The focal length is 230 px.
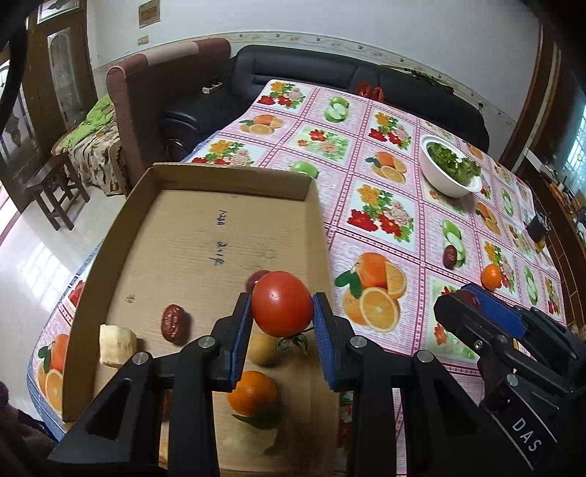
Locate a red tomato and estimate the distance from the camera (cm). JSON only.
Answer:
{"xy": [281, 303], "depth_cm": 10.4}

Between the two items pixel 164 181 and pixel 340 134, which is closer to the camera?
pixel 164 181

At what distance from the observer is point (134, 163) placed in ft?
3.58

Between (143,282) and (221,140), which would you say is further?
(221,140)

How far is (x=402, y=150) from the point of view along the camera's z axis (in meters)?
0.38

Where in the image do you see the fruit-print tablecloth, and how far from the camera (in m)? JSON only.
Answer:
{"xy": [381, 206], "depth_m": 0.287}

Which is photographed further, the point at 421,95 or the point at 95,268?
the point at 421,95

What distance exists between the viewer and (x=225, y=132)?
1.188ft

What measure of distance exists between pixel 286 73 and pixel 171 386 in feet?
5.07

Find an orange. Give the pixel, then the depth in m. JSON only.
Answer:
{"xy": [253, 393], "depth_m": 0.118}

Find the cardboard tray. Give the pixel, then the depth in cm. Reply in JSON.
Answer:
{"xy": [110, 235], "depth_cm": 17.4}

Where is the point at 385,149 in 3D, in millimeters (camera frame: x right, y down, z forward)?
(198, -174, 375)

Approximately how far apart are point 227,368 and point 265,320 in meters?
0.04

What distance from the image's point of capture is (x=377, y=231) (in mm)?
259

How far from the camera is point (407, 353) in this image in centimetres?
17.1

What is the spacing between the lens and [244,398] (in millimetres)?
115

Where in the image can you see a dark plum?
(255,279)

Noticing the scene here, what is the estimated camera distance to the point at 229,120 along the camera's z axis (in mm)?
1140

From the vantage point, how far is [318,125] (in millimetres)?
396

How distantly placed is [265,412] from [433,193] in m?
0.39

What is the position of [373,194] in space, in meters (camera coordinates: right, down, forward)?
(0.131, -0.065, 0.299)

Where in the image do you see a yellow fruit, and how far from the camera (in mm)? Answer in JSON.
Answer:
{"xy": [263, 349], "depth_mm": 146}

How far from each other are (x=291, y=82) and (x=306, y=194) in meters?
0.35
